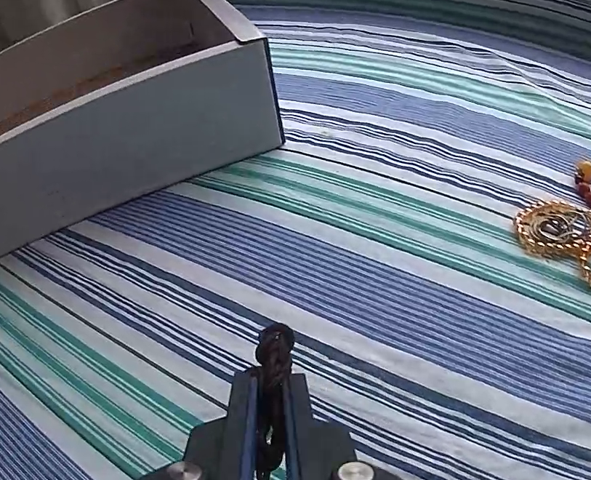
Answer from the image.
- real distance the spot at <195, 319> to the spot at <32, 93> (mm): 452
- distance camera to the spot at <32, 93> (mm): 501
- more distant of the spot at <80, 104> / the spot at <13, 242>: spot at <13, 242>
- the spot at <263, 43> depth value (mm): 294
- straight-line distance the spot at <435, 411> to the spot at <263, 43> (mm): 258
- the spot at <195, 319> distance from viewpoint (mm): 259
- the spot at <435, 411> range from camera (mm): 205
